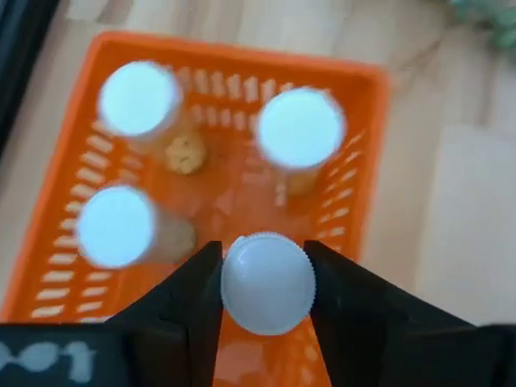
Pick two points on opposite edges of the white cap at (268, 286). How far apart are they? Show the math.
Real size: about 2.5 cm
Edge pixels: (268, 233), (268, 334)
Size in pixels = 334 - 233 = 101 px
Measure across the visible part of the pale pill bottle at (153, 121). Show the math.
Real size: about 2.4 cm
Edge pixels: (139, 145), (179, 83)
Size in pixels = sqrt((179 - 139)^2 + (145 - 83)^2) = 74 px
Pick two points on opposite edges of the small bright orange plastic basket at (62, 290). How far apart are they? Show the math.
Real size: about 10.9 cm
Edge pixels: (48, 174), (365, 216)
Size in pixels = sqrt((365 - 48)^2 + (216 - 174)^2) = 320 px
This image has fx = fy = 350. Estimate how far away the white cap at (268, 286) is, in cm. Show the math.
Depth = focal length * real size / size in pixels = 350 * 2.5 / 101 = 8.7 cm
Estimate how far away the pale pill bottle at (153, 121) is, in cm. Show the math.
Depth = focal length * real size / size in pixels = 350 * 2.4 / 74 = 11.4 cm
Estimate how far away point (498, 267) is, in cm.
14.6
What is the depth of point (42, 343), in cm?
3.4
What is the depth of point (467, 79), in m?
0.162
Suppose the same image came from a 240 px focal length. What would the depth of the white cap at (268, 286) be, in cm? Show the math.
Depth = focal length * real size / size in pixels = 240 * 2.5 / 101 = 5.9 cm
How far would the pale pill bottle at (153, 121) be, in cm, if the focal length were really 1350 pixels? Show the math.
Depth = focal length * real size / size in pixels = 1350 * 2.4 / 74 = 43.8 cm
